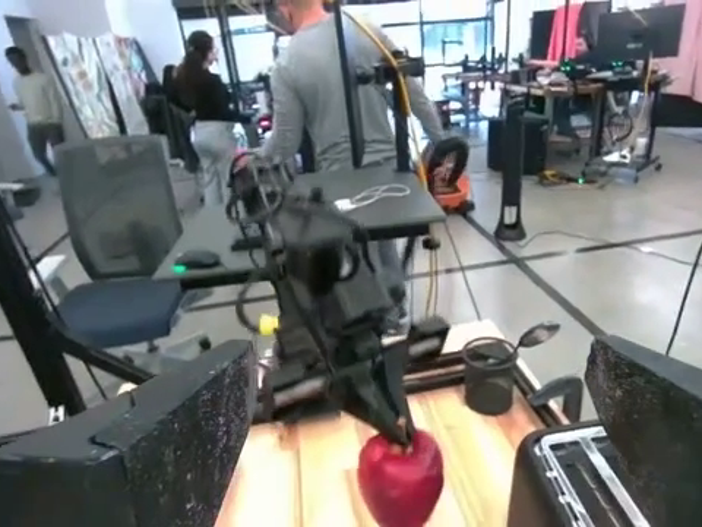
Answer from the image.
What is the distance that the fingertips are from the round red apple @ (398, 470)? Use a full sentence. Measured from the fingertips, the round red apple @ (398, 470) is 307 millimetres away.
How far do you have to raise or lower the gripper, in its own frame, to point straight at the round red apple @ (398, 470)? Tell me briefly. It's 232 millimetres down.
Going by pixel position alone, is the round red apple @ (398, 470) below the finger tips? Yes.
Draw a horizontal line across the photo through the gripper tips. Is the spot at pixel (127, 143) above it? Yes.
